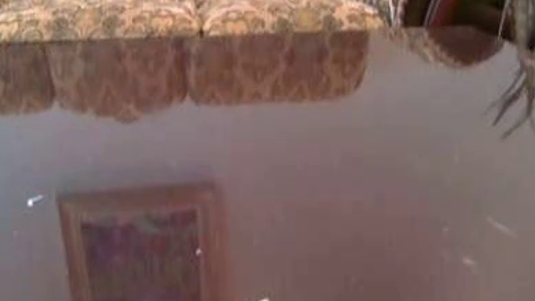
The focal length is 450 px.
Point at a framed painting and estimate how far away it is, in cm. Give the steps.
Location: (143, 253)
Edges: (67, 265), (219, 249)
Apparent size = √((219 - 67)² + (265 - 249)²) = 153 px
Real size ≈ 10.8 cm
Depth = focal length · real size / apparent size = 450 · 10.8 / 153 = 31.8 cm
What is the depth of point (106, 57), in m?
0.716
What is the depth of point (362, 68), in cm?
66.7
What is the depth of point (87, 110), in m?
0.540
